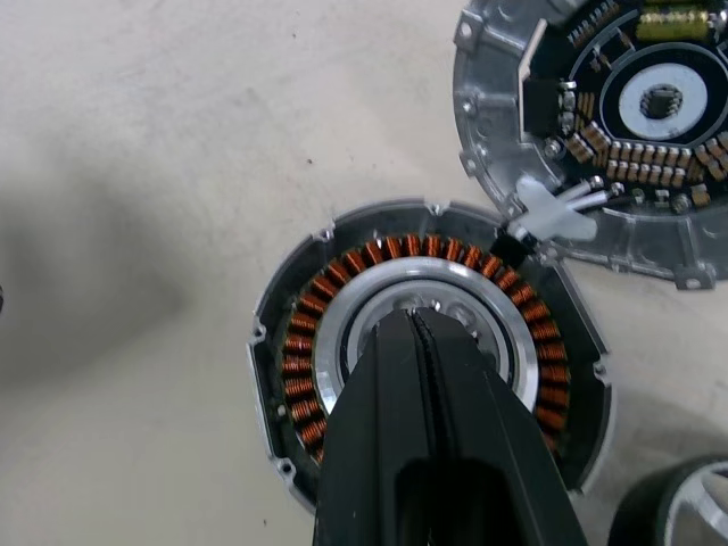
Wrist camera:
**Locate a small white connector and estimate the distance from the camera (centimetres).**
x=552, y=212, 12.2 cm

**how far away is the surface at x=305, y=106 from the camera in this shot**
About 18.8 cm.

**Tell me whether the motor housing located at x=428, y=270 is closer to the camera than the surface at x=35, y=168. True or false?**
True.

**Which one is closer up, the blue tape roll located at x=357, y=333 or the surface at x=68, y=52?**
Blue tape roll not visible.

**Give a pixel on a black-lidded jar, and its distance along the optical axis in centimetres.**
Not visible.

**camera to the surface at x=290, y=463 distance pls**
About 10.5 cm.

